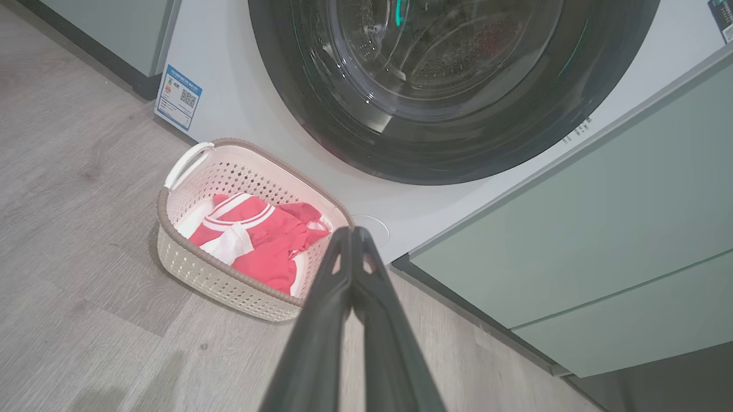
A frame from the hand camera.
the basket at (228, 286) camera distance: 0.42 m
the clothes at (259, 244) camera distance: 0.48 m
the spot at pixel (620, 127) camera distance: 0.48 m
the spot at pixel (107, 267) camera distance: 0.42 m
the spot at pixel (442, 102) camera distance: 0.51 m
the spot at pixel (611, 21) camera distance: 0.35 m
